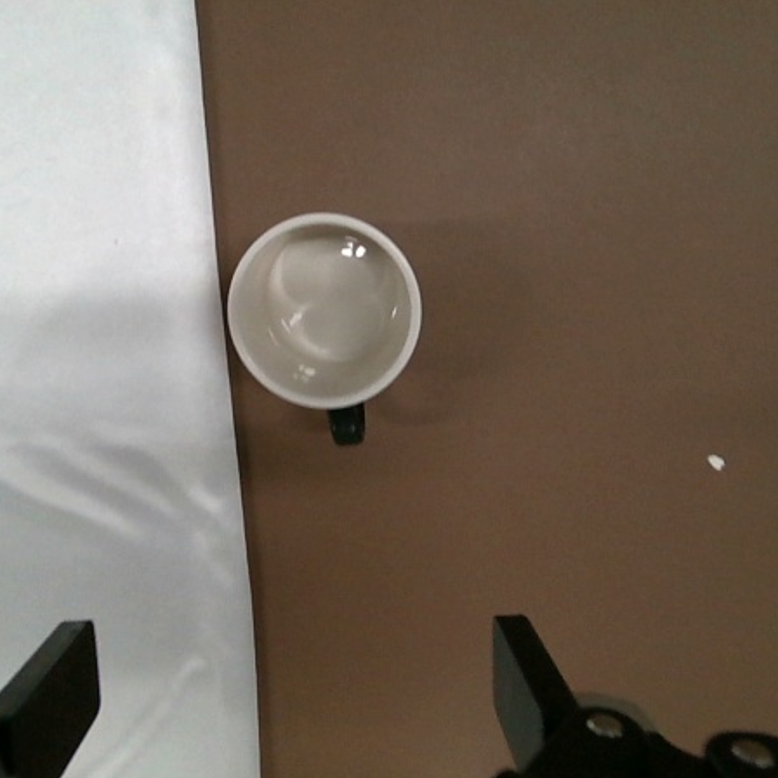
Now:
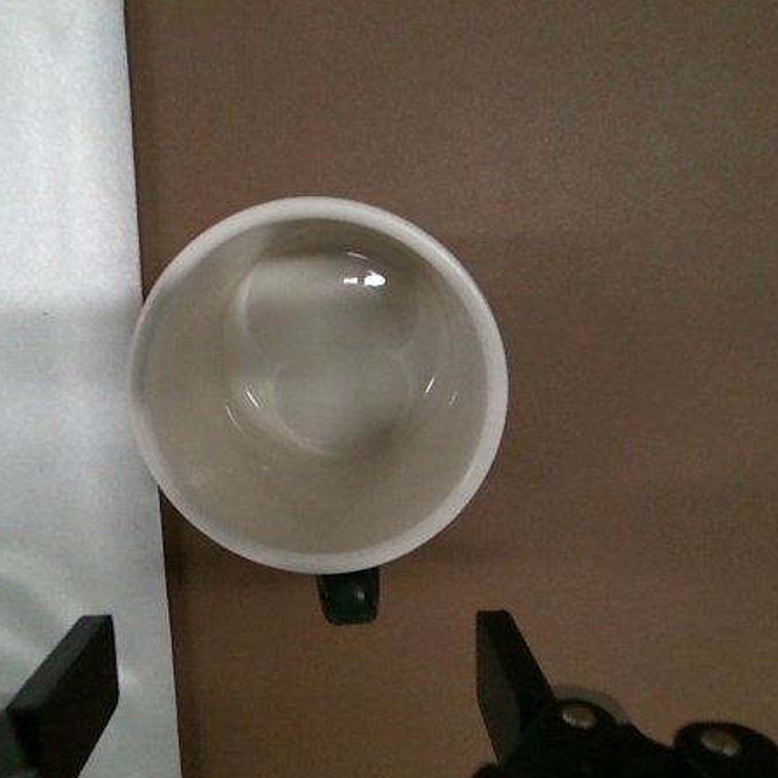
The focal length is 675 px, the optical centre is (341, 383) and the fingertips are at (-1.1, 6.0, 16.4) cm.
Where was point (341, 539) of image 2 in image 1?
[340, 391]
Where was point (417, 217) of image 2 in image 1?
[383, 213]
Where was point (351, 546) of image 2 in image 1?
[345, 393]
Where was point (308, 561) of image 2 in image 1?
[323, 402]
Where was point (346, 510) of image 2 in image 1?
[344, 380]
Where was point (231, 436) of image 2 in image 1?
[275, 349]
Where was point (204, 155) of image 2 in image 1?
[253, 180]
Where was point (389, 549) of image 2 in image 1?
[364, 394]
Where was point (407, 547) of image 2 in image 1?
[375, 389]
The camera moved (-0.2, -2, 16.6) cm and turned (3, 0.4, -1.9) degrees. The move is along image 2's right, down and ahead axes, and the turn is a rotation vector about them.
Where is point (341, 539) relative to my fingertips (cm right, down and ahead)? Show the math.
Same point in image 1: (340, 391)
Lens distortion: small
With the camera's turn undone = (340, 391) rotated by (-3, -0.4, 1.9) degrees = (334, 426)
Shift in y = 426 - 539 = -113 px
Pixels from centre = 426 - 383 = 43 px
Depth = (focal length * move down - pixels from centre * move ahead) / shift = (675 * (-2) - 43 * 16.6) / (-113) = (-1350 - 713.8) / (-113) = -2063.8 / (-113) = 18.3 cm
Right of the camera = (x - centre x) * depth / focal length = (341 - 341) * 18.3 / 675 = 0.0 cm
Down from the camera = (y - centre y) * depth / focal length = (539 - 383) * 18.3 / 675 = 4.2 cm
Offset = (right, down, depth) - fingertips = (0.0, 4.2, 18.3) - (-1.1, 6.0, 16.4) = (1.1, -1.8, 1.9) cm
Between the fingers? no
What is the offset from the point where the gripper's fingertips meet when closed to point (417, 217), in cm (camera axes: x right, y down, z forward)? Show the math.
Same point in image 1: (383, 213)
Lens distortion: small
With the camera's turn undone = (383, 213) rotated by (-3, -0.4, 1.9) degrees = (383, 252)
Shift in y = 252 - 217 = 35 px
Pixels from centre = 252 - 383 = -131 px
Depth = (focal length * move down - pixels from centre * move ahead) / shift = (675 * (-2) - (-131) * 16.6) / 35 = (-1350 - (-2174.6)) / 35 = 824.6 / 35 = 23.6 cm
Right of the camera = (x - centre x) * depth / focal length = (417 - 341) * 23.6 / 675 = 2.7 cm
Down from the camera = (y - centre y) * depth / focal length = (217 - 383) * 23.6 / 675 = -5.8 cm
Offset = (right, down, depth) - fingertips = (2.7, -5.8, 23.6) - (-1.1, 6.0, 16.4) = (3.8, -11.8, 7.2) cm
Between the fingers? no
